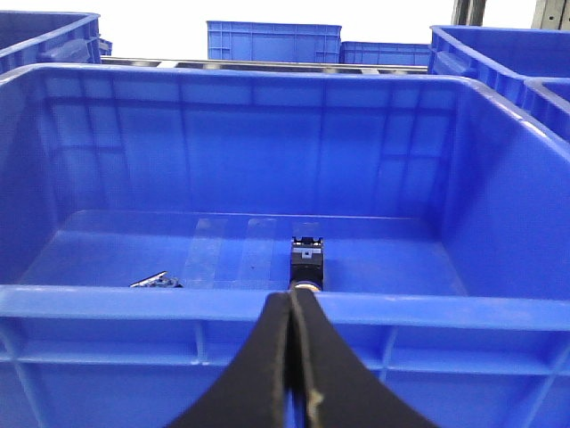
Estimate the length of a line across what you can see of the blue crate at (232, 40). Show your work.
Physical size ≈ 32.5 cm
Edge pixels: (209, 40), (339, 44)
Apparent size = √((339 - 209)² + (44 - 40)²) = 130 px
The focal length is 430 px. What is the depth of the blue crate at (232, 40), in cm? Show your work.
Distance = focal length · physical size / apparent size = 430 · 32.5 / 130 = 107.5 cm
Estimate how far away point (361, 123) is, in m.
0.413
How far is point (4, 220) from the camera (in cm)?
35.3
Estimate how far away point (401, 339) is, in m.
0.158
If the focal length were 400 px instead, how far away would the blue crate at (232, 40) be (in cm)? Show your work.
Distance = focal length · physical size / apparent size = 400 · 32.5 / 130 = 100.0 cm
